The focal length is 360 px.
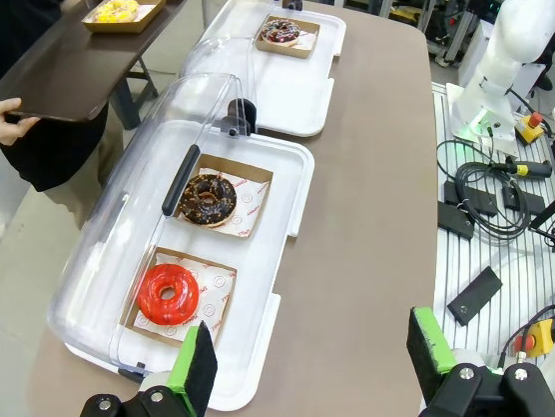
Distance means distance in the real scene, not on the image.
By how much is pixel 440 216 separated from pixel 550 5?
0.567 m

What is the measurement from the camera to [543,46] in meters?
0.609

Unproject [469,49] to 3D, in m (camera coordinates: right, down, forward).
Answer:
(1.314, -1.096, 2.078)

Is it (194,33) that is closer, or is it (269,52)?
(269,52)

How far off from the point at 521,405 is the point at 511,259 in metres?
0.842

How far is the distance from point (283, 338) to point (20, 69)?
2.166 feet

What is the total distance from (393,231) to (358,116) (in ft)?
0.869

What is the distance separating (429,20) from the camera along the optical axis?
2.293 metres

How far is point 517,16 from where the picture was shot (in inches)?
24.08

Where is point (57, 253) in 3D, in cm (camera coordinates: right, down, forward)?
(-99.2, 19.6, 141.7)

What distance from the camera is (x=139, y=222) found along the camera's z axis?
0.571 m

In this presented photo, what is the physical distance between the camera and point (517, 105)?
1.855 meters

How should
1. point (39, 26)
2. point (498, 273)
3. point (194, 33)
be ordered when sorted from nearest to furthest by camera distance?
point (39, 26) → point (498, 273) → point (194, 33)

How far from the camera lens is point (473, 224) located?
2.526ft

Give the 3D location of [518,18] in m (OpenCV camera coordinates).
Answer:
(0.543, -0.433, 0.608)

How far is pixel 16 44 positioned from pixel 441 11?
286.2 centimetres

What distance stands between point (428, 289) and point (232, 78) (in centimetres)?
48.9

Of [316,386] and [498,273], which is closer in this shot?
[316,386]

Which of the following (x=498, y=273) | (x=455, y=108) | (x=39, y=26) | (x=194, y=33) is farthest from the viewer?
(x=194, y=33)

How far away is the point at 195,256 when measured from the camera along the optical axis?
530 millimetres

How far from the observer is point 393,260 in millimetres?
577

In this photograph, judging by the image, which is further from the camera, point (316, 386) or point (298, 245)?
point (298, 245)

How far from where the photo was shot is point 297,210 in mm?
581
